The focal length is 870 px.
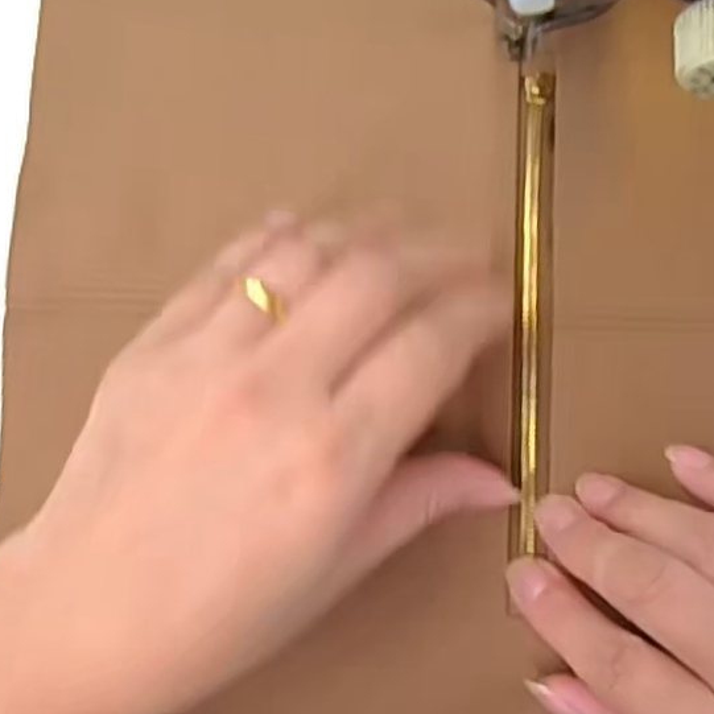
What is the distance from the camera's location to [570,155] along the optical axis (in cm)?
28.0

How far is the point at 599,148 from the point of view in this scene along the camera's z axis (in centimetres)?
28.0

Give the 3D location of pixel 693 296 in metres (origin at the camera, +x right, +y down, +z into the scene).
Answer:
(0.106, -0.019, 0.268)

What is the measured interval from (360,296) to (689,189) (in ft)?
0.412

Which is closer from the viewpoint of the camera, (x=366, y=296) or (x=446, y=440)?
(x=366, y=296)

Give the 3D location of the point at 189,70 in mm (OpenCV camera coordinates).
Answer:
(-57, -98, 308)

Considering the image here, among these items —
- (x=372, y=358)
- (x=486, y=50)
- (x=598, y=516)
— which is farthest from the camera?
(x=486, y=50)

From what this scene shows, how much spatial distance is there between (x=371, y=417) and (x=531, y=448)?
0.084 metres

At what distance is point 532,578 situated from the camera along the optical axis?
0.853 feet

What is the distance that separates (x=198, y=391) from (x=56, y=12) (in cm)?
17.7

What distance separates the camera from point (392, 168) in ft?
0.962

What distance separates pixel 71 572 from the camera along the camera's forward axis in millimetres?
213

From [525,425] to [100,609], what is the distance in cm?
13.5

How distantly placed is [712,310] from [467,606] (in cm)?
12.0

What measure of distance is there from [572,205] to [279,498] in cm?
14.2

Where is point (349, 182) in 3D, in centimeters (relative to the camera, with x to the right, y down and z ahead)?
(-0.2, -5.8, 29.4)

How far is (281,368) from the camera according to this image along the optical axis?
0.687 ft

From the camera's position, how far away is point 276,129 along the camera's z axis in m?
0.303

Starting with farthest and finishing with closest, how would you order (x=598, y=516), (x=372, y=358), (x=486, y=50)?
1. (x=486, y=50)
2. (x=598, y=516)
3. (x=372, y=358)

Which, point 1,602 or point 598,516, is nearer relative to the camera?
point 1,602

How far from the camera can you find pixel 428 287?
0.225 m

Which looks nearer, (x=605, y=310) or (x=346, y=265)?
(x=346, y=265)

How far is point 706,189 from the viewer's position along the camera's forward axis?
274 mm
